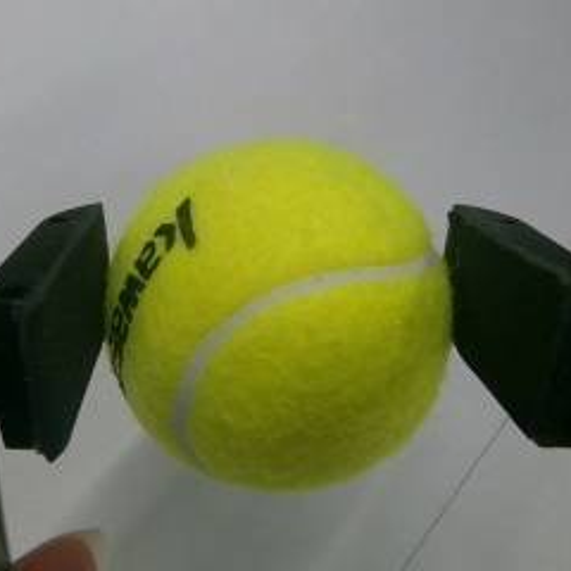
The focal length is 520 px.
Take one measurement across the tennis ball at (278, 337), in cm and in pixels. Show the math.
Real size ≈ 5.4 cm
Edge pixels: (278, 141), (278, 488)
Size in the image = 488 - 141 = 347 px
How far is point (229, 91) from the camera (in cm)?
23.4
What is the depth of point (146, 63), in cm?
23.6
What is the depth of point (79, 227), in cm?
9.4
